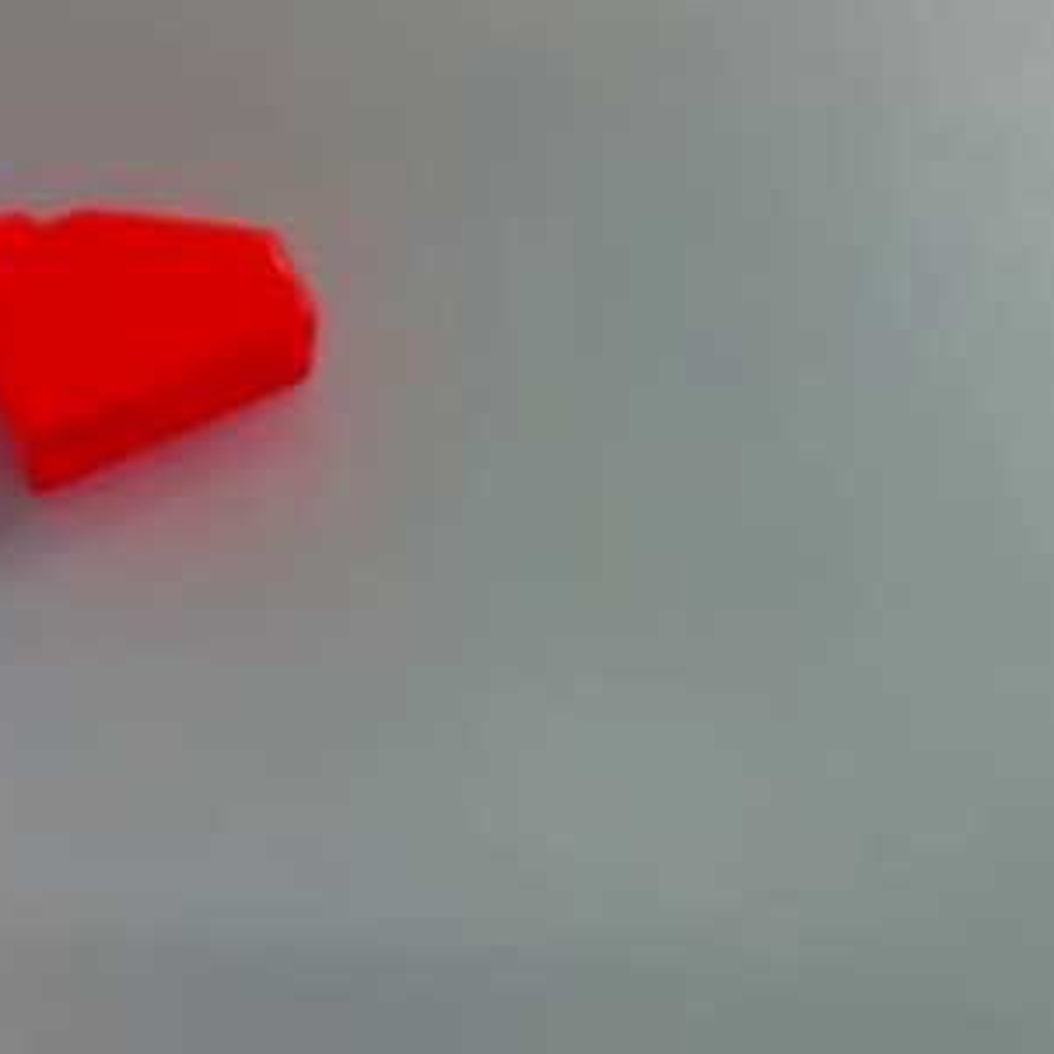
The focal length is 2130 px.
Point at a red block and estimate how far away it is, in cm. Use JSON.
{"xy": [120, 330], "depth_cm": 20.7}
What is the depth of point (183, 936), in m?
0.210
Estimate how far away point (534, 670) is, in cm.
22.2
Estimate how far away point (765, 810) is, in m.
0.222
